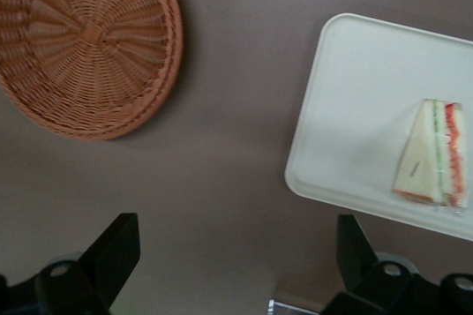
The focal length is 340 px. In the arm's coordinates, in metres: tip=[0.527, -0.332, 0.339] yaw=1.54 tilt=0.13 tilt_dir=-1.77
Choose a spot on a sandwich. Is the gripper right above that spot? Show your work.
Sandwich: pixel (434, 153)
Where the gripper would land: (285, 111)
Gap right in the image ≈ 0.186 m
Gap up in the image ≈ -0.041 m
Image right, in the arm's axes = (cos(yaw), sin(yaw)) = (cos(1.54), sin(1.54)) = (0.031, 1.000)
Image up, in the arm's axes = (-sin(yaw), cos(yaw)) = (-1.000, 0.031)
Move = gap right × image right + gap up × image up = 0.186 × (0.031, 1.000) + (-0.041) × (-1.000, 0.031) = (0.047, 0.185) m
Goal = tip + move = (0.527, -0.332) + (0.047, 0.185) = (0.574, -0.147) m
Length of the move = √(0.047² + 0.185²) = 0.191 m
Lined up (within 0.02 m)? 0.191 ≥ 0.02, so no
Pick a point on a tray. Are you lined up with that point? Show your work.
Tray: pixel (361, 86)
Where the gripper would land: (285, 111)
Gap right in the image ≈ 0.105 m
Gap up in the image ≈ 0.036 m
Image right, in the arm's axes = (cos(yaw), sin(yaw)) = (cos(1.54), sin(1.54)) = (0.031, 1.000)
Image up, in the arm's axes = (-sin(yaw), cos(yaw)) = (-1.000, 0.031)
Move = gap right × image right + gap up × image up = 0.105 × (0.031, 1.000) + 0.036 × (-1.000, 0.031) = (-0.033, 0.106) m
Goal = tip + move = (0.527, -0.332) + (-0.033, 0.106) = (0.494, -0.226) m
Length of the move = √((-0.033)² + 0.106²) = 0.111 m
Lined up (within 0.02 m)? 0.111 ≥ 0.02, so no
